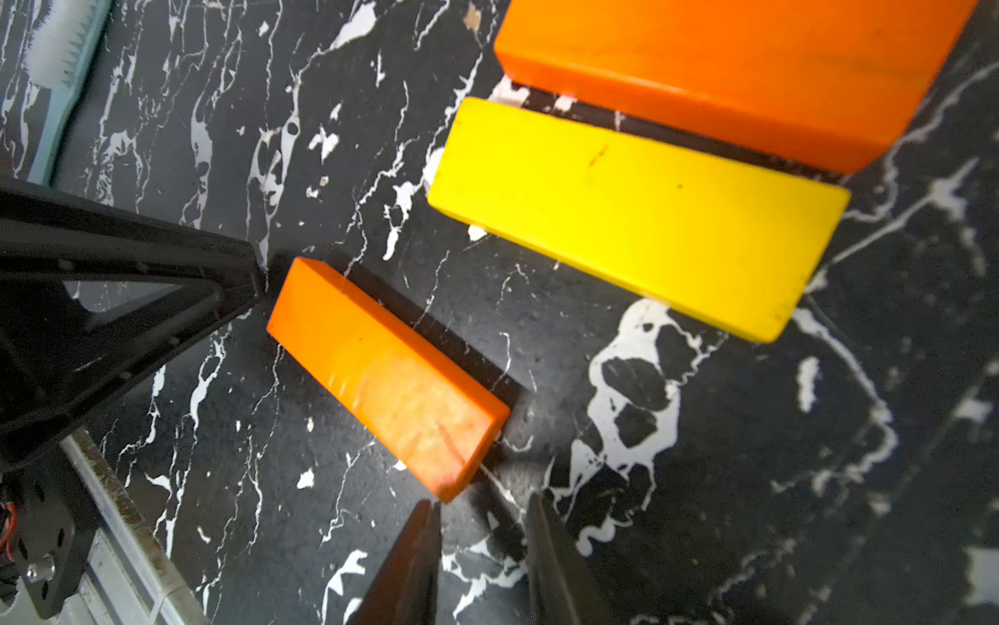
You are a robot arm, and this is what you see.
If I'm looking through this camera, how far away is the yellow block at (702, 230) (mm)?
Its depth is about 72mm.
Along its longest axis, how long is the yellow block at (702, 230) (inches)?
Best guess, 3.4in.
